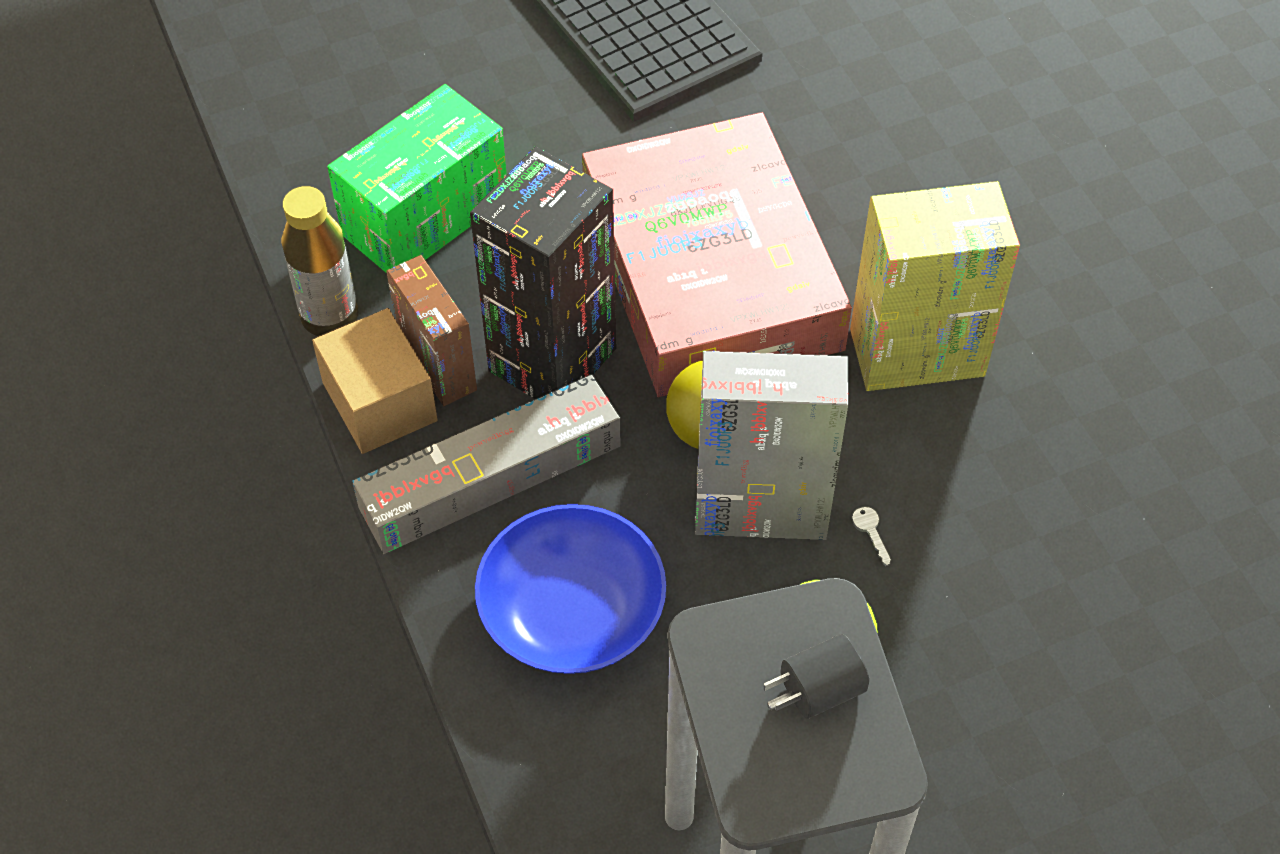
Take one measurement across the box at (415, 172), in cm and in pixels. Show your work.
Real size ≈ 10.3 cm
Endpoints: (384, 127), (458, 234)
Size in pixels = √((458 − 384)² + (234 − 127)²) = 130 px
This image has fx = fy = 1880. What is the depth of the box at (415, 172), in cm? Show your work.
Depth = focal length × real size ÷ size in pixels = 1880 × 10.3 ÷ 130 = 149.0 cm
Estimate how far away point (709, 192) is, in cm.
146.2
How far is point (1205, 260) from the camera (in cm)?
149.5
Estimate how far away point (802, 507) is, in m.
1.317
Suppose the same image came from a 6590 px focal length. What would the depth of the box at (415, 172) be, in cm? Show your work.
Depth = focal length × real size ÷ size in pixels = 6590 × 10.3 ÷ 130 = 522.1 cm
